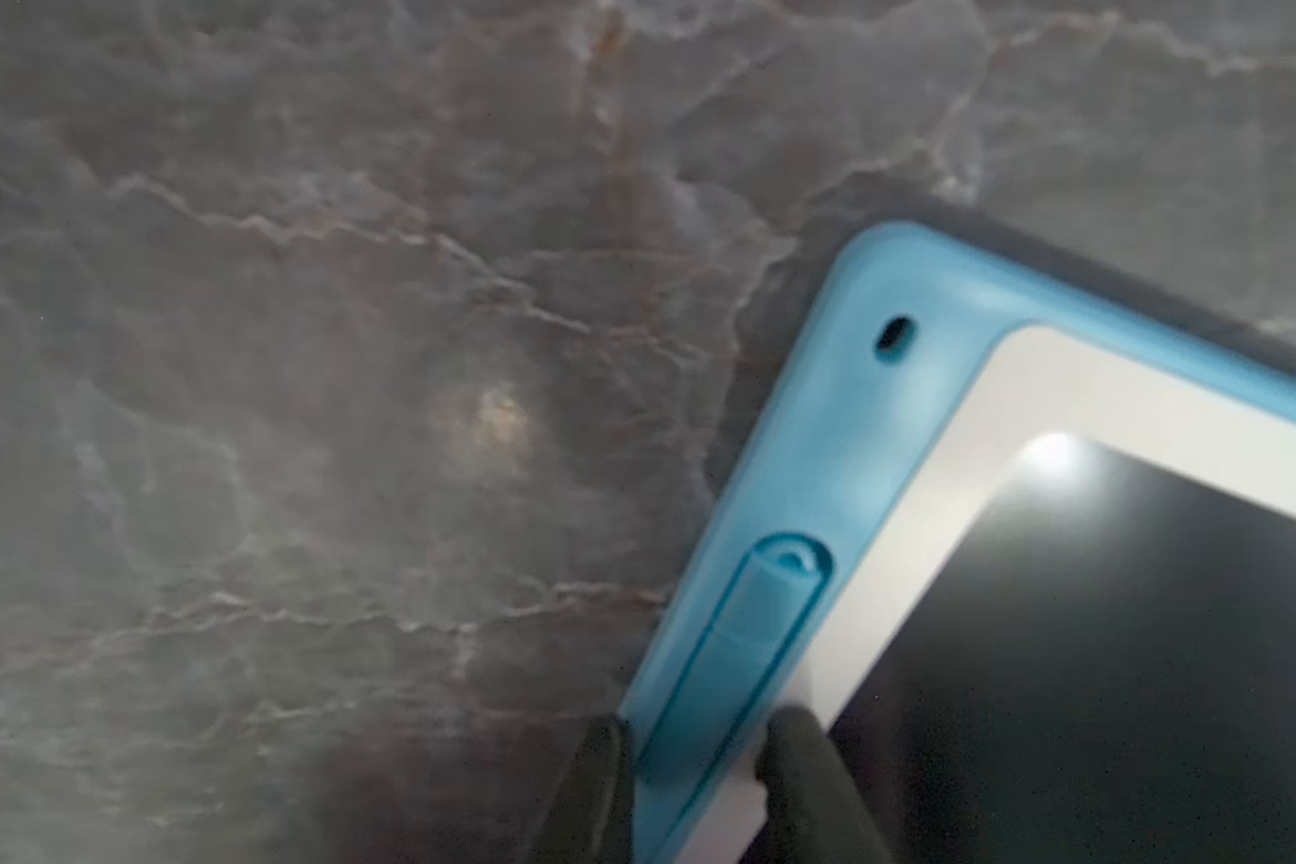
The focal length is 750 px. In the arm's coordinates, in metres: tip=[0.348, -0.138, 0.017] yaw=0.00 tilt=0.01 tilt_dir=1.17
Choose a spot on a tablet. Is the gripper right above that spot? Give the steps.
Tablet: pixel (1286, 709)
Spot straight below the gripper: (680, 753)
Gap right in the picture: about 0.073 m
Gap up in the picture: about 0.010 m
Picture right, in the arm's axes = (cos(yaw), sin(yaw)) = (cos(0.00), sin(0.00)) = (1.000, 0.000)
Picture up, in the arm's axes = (-sin(yaw), cos(yaw)) = (0.000, 1.000)
Move = gap right * picture right + gap up * picture up = 0.073 * (1.000, 0.000) + 0.010 * (0.000, 1.000) = (0.073, 0.010) m
New position = tip + move = (0.348, -0.138) + (0.073, 0.010) = (0.421, -0.128) m
Length of the move = sqrt(0.073^2 + 0.010^2) = 0.074 m
Lined up (within 0.02 m)? 0.074 >= 0.02, so no
